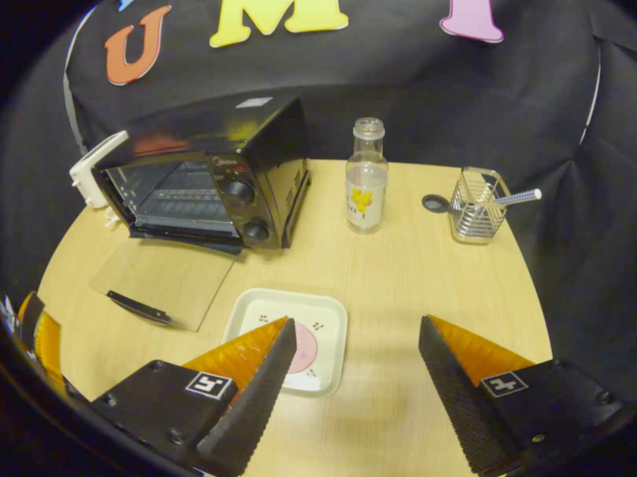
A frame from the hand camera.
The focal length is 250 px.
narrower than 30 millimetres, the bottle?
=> No
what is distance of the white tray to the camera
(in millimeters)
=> 305
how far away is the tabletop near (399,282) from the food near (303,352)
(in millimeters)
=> 169
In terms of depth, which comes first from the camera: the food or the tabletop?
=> food
